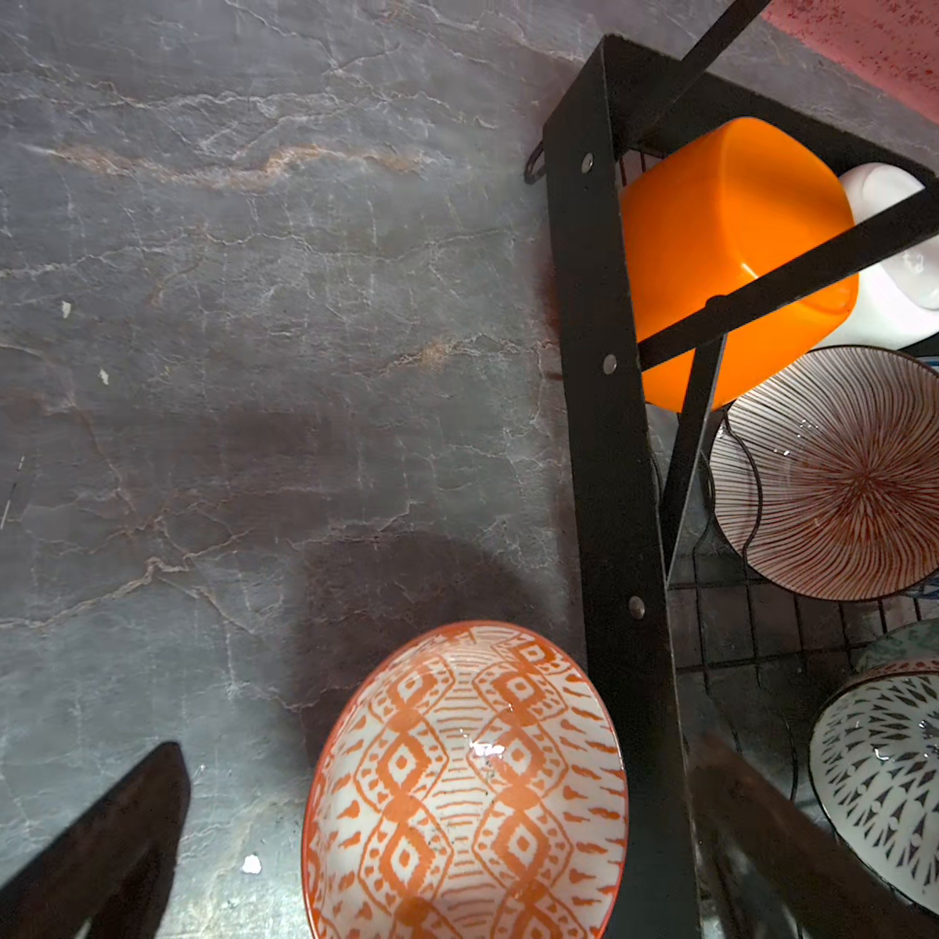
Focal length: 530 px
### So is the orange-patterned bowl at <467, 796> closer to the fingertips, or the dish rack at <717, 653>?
orange-patterned bowl

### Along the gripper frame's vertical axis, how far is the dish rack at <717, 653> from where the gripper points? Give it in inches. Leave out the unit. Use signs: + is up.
-4.7

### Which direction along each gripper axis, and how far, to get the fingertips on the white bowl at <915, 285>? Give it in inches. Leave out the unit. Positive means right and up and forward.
[10.5, 1.6, 9.6]

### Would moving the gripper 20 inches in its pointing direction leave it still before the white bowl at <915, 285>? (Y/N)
N.

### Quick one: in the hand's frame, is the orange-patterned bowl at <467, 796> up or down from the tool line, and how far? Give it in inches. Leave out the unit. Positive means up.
-4.8

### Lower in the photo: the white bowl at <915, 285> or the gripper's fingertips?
The gripper's fingertips.

